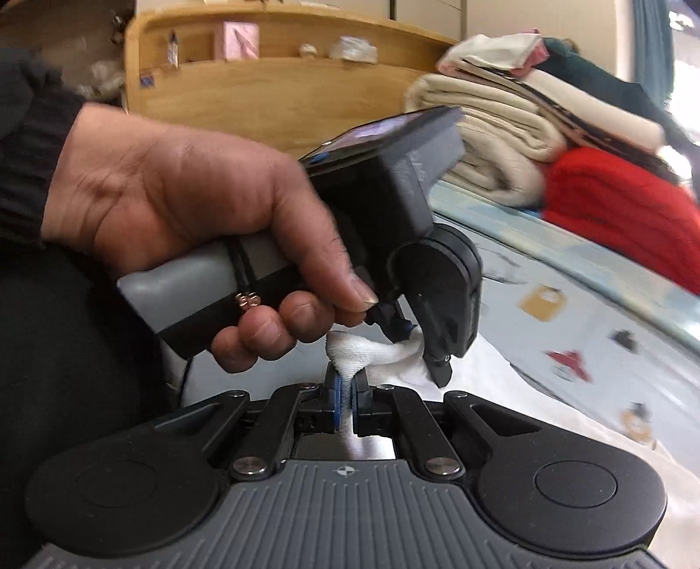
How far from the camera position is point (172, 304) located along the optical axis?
0.131 meters

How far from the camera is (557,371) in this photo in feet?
1.207

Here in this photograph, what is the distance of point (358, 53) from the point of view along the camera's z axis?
0.926 meters

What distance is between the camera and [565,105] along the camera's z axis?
70.8cm

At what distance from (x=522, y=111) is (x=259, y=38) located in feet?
2.801

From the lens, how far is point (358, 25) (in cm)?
90.0

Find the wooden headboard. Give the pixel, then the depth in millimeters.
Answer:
[262, 88], 860 millimeters

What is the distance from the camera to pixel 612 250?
672 mm

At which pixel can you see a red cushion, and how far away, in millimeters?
(621, 210), 610 millimeters

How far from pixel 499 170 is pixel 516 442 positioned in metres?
0.996

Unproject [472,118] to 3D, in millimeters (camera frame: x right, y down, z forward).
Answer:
(417, -573, 914)

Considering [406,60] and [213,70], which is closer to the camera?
[213,70]

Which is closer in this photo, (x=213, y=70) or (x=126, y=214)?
(x=126, y=214)

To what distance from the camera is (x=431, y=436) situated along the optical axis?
0.068m

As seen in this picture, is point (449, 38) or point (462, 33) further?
point (462, 33)

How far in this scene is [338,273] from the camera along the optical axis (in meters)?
0.146

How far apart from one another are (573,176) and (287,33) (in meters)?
0.974

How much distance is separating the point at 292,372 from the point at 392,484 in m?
0.336

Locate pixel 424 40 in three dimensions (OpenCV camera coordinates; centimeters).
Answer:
(33.0, -106.6, 105.5)
